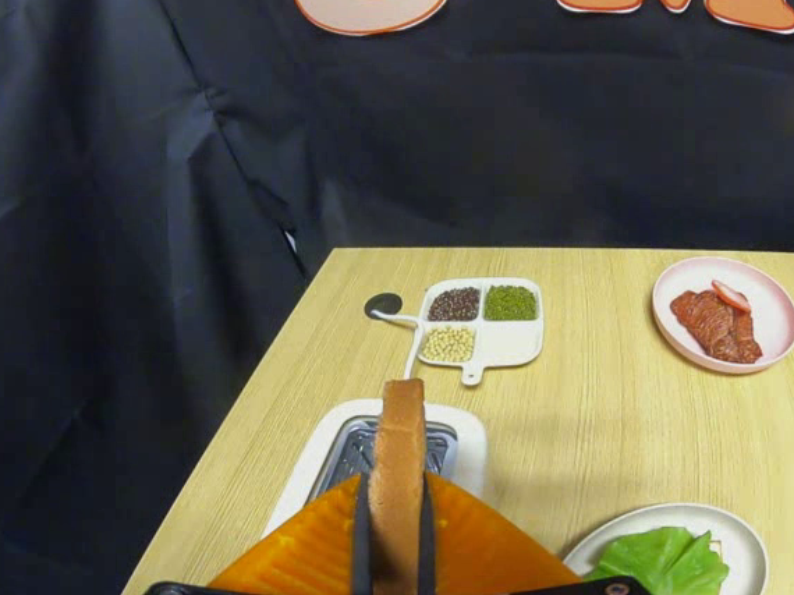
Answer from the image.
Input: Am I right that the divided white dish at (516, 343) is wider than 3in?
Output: Yes
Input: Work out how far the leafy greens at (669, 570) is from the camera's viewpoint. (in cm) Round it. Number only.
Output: 25
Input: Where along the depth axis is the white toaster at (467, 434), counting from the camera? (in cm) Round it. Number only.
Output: 26
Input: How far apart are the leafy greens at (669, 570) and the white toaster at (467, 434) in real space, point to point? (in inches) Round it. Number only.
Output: 9
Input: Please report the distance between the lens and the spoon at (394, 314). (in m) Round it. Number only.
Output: 0.61
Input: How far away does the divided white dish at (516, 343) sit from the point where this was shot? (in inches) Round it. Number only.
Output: 20
